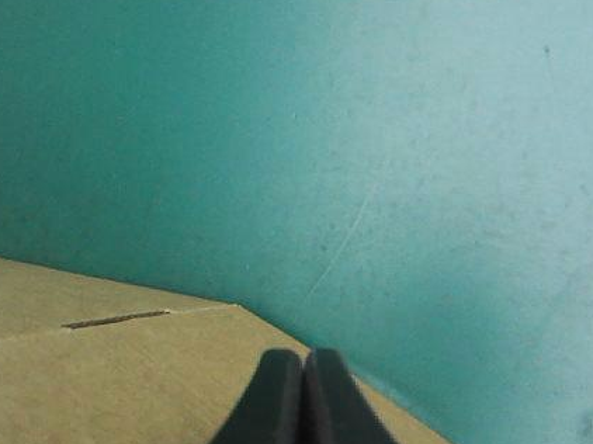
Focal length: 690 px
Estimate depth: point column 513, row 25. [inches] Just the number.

10.8

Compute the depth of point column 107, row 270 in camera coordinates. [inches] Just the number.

11.9

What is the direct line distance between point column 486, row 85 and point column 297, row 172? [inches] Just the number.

3.3

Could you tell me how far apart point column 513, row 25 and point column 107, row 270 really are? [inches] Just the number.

7.7

